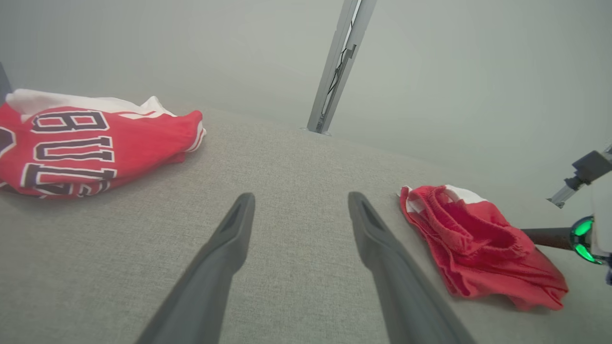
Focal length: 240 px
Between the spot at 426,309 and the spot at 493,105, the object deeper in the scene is the spot at 493,105.
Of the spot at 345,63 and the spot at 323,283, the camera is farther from the spot at 345,63.
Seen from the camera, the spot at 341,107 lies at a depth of 727 mm.
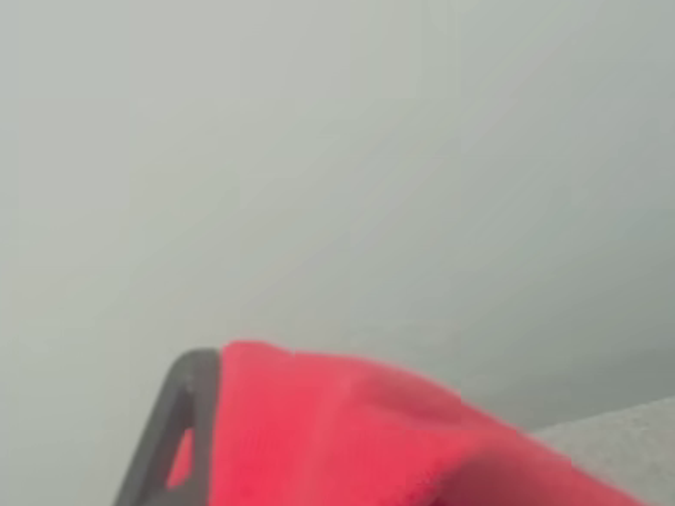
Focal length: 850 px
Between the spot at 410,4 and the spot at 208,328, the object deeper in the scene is the spot at 208,328.
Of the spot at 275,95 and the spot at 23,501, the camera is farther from the spot at 23,501.
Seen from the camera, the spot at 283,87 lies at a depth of 536 mm.
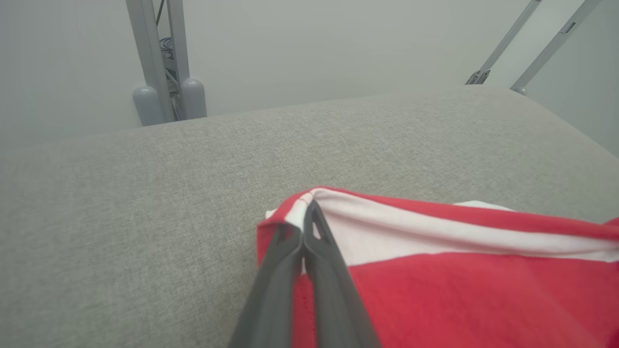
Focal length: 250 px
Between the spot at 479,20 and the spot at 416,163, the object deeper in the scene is the spot at 479,20.
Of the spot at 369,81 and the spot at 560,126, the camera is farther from the spot at 369,81.
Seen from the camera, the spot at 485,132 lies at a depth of 298 mm.
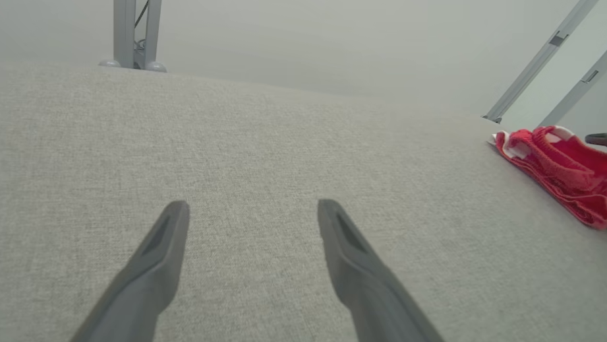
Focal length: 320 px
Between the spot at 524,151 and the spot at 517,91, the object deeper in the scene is the spot at 517,91.
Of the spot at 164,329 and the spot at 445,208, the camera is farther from the spot at 445,208.
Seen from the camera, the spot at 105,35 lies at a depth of 480 mm.
